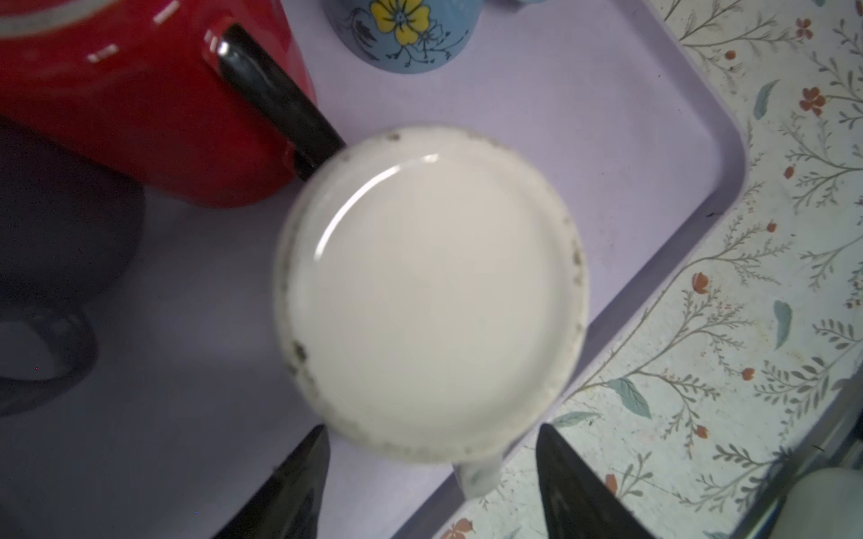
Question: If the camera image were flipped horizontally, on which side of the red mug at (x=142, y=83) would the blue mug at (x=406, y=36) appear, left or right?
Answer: Left.

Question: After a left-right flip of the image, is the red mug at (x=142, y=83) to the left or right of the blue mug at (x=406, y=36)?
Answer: Right.

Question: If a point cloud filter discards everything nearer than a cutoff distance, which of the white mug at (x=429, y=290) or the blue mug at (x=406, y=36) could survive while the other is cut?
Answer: The blue mug.

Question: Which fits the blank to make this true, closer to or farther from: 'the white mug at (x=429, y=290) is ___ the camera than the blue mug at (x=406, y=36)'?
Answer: Closer to.

